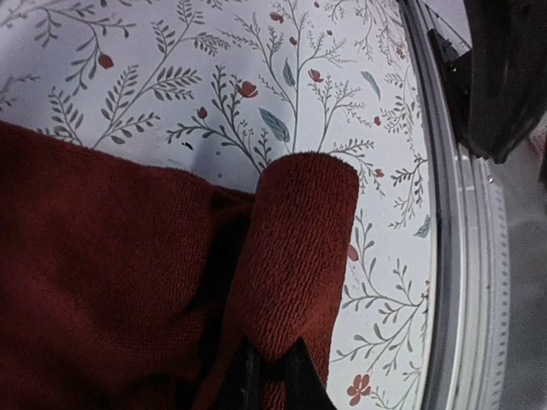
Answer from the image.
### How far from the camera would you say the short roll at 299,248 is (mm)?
about 85 mm

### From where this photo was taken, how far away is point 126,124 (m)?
about 0.121 m

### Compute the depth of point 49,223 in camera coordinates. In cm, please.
about 8.5 cm

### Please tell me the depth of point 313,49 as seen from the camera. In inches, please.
about 7.5 in

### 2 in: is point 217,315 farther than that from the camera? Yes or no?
yes

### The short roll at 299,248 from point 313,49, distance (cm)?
about 16.5 cm

